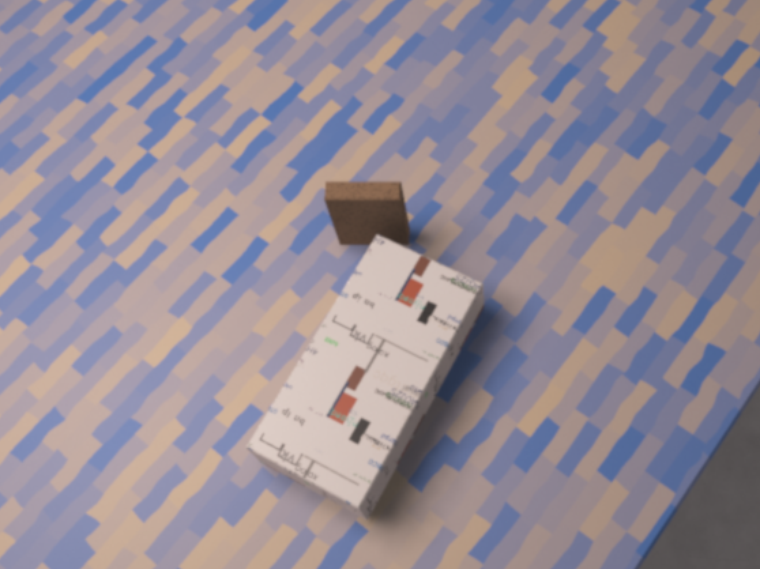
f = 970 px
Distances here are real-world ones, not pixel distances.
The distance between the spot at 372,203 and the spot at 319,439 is 13.3 cm.
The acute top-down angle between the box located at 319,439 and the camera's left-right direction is 60°.
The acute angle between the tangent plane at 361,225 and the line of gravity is 0°.
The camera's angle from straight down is 24°.
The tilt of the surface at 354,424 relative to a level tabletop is 0°.
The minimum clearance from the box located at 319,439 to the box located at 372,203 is 0.9 cm.
